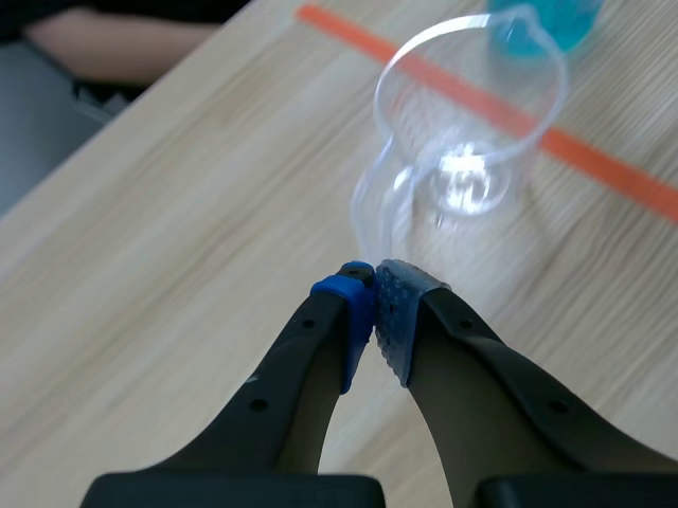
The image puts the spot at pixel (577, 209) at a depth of 10.1 in.
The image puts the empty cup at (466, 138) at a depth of 11.8 in.
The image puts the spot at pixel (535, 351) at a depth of 9.1 in.
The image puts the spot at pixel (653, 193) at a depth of 9.8 in.
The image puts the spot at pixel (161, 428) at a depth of 10.7 in.
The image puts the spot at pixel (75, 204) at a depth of 15.2 in.
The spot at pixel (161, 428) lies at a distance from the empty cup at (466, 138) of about 11.4 in.
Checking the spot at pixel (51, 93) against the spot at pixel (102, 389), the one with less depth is the spot at pixel (102, 389).
